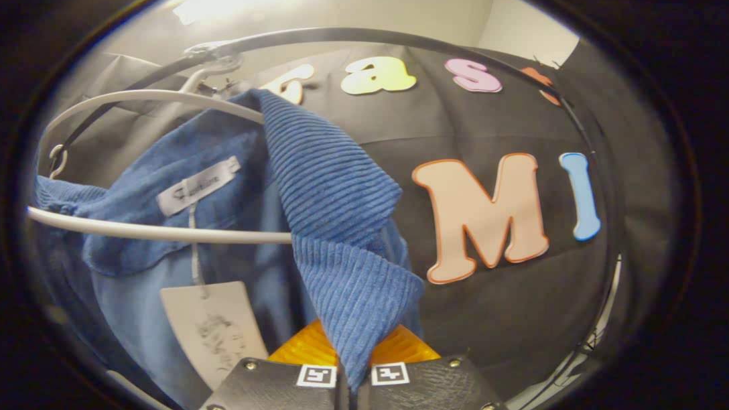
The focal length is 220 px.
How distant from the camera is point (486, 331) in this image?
0.366 m

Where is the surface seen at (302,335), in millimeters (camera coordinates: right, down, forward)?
(-30, 74, 85)

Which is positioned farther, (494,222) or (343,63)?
(343,63)

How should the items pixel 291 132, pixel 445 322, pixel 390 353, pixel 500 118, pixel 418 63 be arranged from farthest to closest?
pixel 418 63 → pixel 500 118 → pixel 445 322 → pixel 291 132 → pixel 390 353

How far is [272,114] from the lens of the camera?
102 mm

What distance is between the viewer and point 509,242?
0.410m

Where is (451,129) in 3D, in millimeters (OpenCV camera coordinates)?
(224, -222, 489)

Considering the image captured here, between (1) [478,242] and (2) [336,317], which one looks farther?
(1) [478,242]

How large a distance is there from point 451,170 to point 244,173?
0.432m

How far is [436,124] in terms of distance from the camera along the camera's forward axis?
497 millimetres

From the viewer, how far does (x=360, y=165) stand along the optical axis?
0.102 meters

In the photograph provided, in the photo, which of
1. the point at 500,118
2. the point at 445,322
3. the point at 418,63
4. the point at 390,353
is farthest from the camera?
the point at 418,63

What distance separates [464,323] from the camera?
0.383 m

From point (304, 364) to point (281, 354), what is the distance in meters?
0.017

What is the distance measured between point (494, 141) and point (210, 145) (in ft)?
1.925

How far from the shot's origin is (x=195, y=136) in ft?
0.317

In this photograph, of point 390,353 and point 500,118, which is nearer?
point 390,353

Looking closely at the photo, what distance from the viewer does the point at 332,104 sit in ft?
1.891

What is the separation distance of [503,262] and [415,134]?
1.332 feet

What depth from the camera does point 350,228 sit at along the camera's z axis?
92 mm

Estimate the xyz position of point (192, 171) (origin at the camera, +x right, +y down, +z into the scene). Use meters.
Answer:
(-0.097, -0.024, 0.092)

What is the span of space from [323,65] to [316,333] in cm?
90.1
